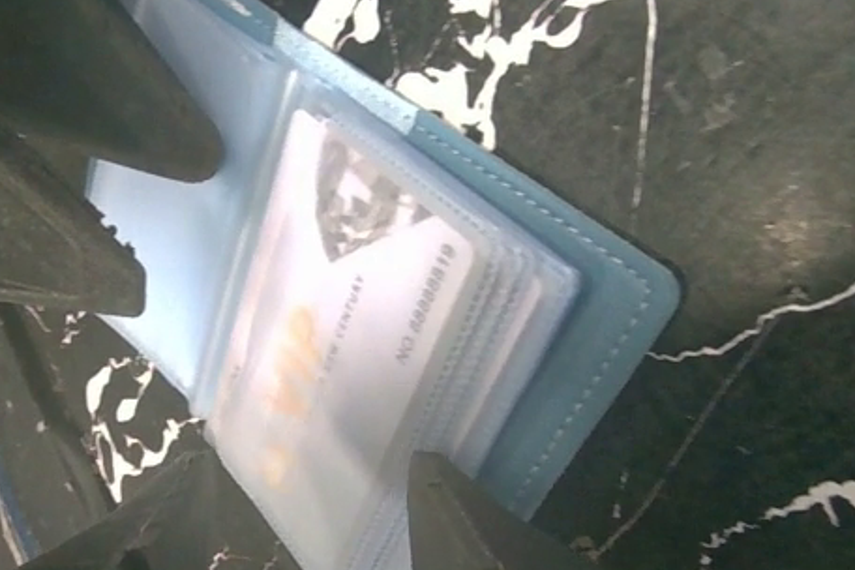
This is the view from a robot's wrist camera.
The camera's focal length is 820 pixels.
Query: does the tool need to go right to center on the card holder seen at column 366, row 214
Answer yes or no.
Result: yes
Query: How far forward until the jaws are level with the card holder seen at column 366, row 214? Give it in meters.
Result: 0.036m
